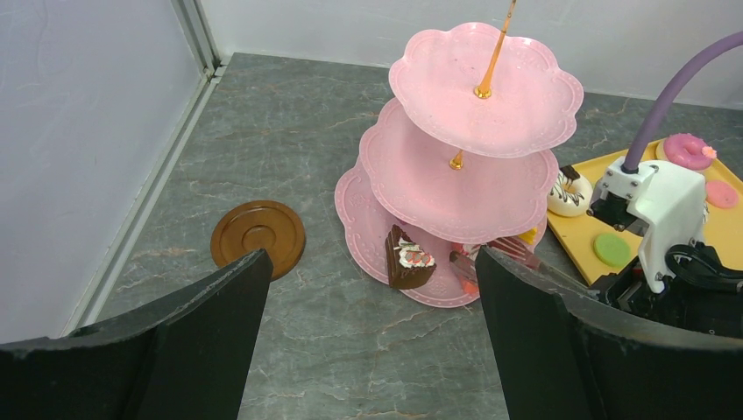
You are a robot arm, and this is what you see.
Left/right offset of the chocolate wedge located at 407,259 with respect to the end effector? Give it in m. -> right by 0.035
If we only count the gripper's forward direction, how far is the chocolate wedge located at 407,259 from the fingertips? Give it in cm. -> 13.7
